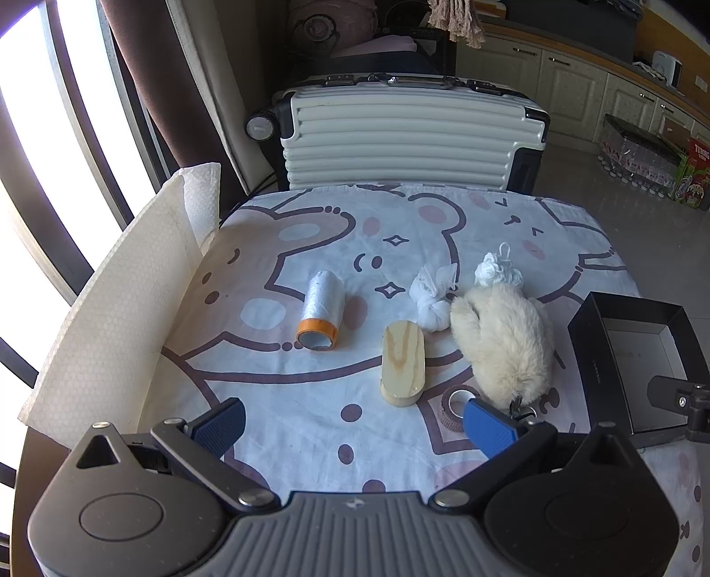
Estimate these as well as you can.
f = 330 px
1. Depth-wise, the bear-print cloth at pixel (x=400, y=231) or the empty black box at pixel (x=595, y=373): which comes first? Use a full sentence.
Weighing the bear-print cloth at pixel (x=400, y=231) against the empty black box at pixel (x=595, y=373) for camera distance, the nearer is the empty black box.
2. Width across the oval wooden block at pixel (x=403, y=362), please. Use a full sentence.
The width across the oval wooden block at pixel (x=403, y=362) works out to 1.7 inches.
3. Depth check: which is nearer the camera, the oval wooden block at pixel (x=403, y=362) or the ribbed white suitcase at pixel (x=413, y=133)? Use a full sentence.
Looking at the oval wooden block at pixel (x=403, y=362) and the ribbed white suitcase at pixel (x=413, y=133), what sits nearer the lens is the oval wooden block.
4. For the knotted white cloth at pixel (x=433, y=295) and the cream fluffy keychain at pixel (x=506, y=342), which is farther from the camera? Use a full sentence.
In terms of distance to the camera, between the knotted white cloth at pixel (x=433, y=295) and the cream fluffy keychain at pixel (x=506, y=342) the larger belongs to the knotted white cloth.
